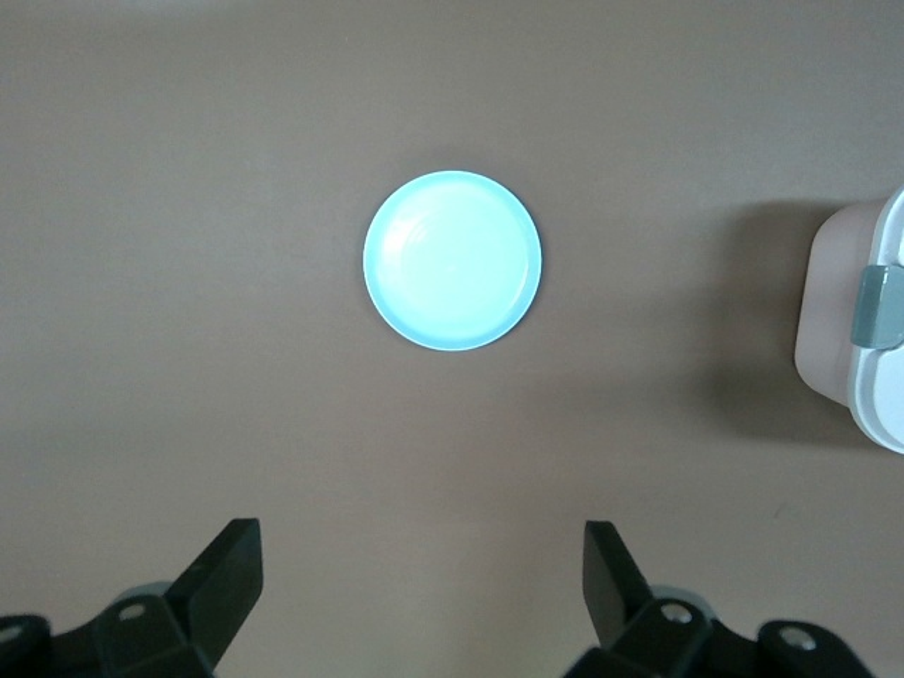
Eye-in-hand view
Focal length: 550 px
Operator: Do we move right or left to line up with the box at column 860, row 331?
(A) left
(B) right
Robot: B
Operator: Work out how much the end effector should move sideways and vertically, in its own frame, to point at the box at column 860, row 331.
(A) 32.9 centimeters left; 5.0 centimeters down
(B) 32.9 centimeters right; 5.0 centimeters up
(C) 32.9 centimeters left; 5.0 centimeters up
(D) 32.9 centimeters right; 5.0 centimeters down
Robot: B
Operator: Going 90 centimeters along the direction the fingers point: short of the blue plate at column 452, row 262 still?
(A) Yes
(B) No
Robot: B
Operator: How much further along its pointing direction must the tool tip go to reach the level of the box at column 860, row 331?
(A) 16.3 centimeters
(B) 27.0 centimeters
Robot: B
